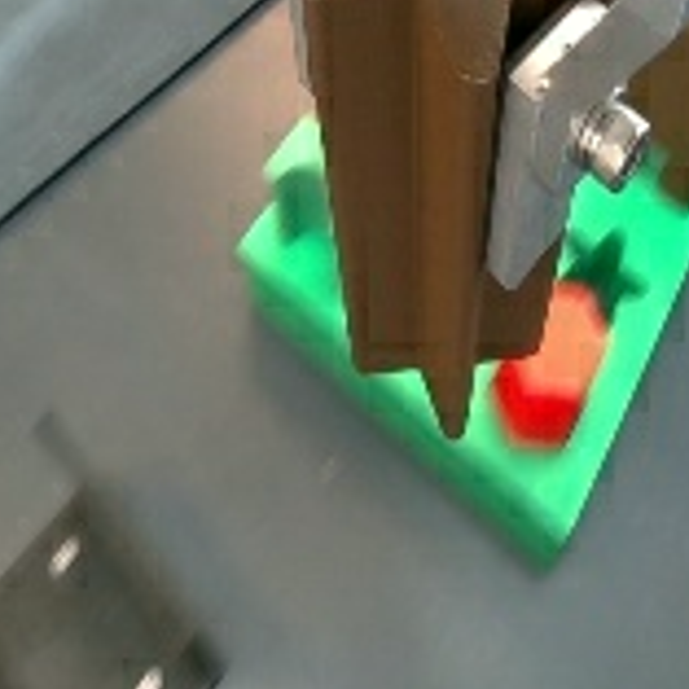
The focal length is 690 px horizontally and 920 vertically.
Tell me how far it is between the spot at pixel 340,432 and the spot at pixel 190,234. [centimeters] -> 15.7
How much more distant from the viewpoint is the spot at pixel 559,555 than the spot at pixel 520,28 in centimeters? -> 28.7
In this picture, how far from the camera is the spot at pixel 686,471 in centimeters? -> 41.3
